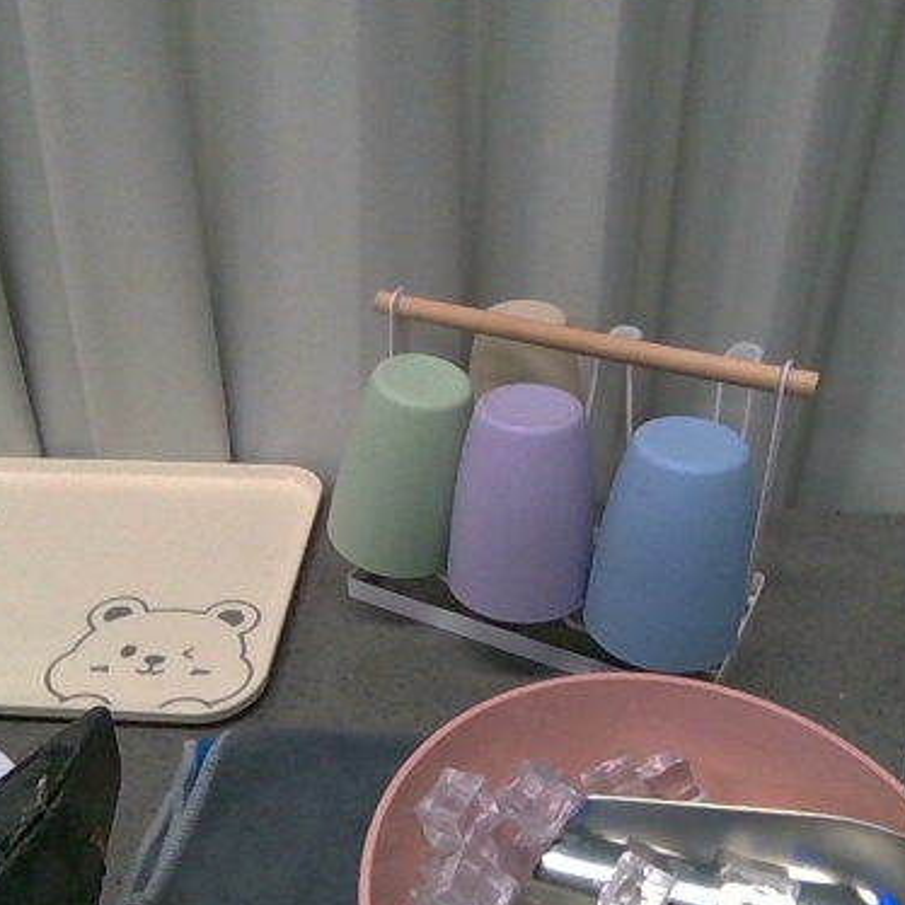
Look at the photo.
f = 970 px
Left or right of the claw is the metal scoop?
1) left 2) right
2)
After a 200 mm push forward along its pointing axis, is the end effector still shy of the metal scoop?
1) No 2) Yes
1)
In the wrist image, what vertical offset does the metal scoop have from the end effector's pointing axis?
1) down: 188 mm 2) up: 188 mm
1)
